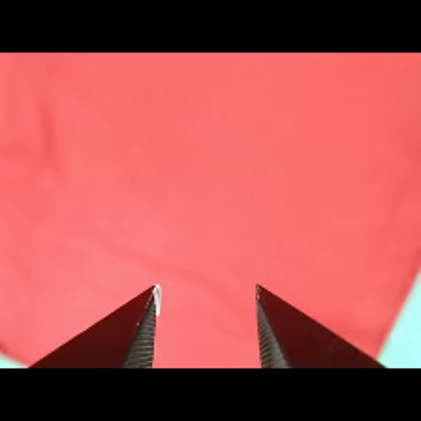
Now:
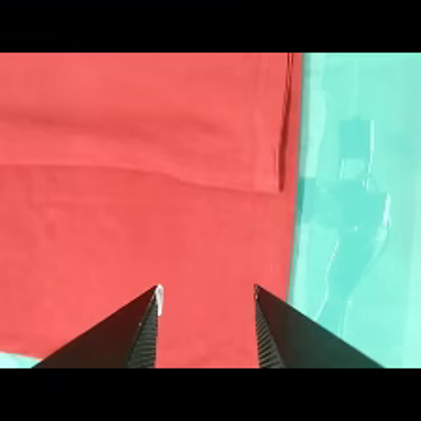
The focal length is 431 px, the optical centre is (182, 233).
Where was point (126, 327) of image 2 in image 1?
on the gripper
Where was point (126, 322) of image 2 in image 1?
on the gripper
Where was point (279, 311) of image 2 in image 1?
on the gripper
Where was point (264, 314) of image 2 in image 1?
on the gripper
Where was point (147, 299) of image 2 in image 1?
on the gripper
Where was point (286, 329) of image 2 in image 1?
on the gripper
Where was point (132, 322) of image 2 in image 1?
on the gripper
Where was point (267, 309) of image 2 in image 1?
on the gripper
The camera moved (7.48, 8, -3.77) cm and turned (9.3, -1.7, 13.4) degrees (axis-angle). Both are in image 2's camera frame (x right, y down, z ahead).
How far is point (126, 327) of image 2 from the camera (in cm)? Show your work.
Same point in image 1: it moves with the camera, so can't triangulate
Depth by eye: about 12.6 cm
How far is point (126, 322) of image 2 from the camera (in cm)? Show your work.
Same point in image 1: it moves with the camera, so can't triangulate
Depth by eye: about 13.1 cm
